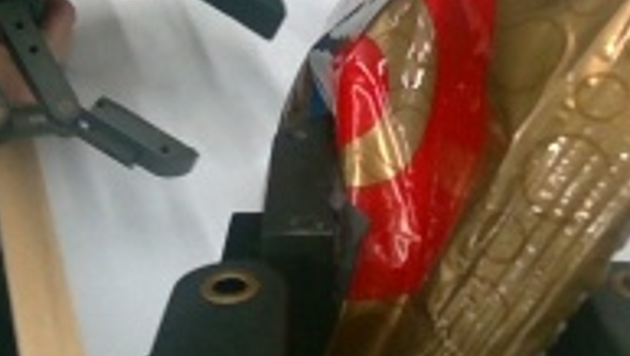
Compute the depth of the foil located at [553, 151] in camera coordinates. Give it in m. Digits only. -> 0.067
If I'm looking through this camera, how far away is the surface at [546, 279]? Give it in m. Digits only. -> 0.067
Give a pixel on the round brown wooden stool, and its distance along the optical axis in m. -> no round brown wooden stool in this image
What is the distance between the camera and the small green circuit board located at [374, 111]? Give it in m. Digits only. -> can't see any small green circuit board
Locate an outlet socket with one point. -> not in frame
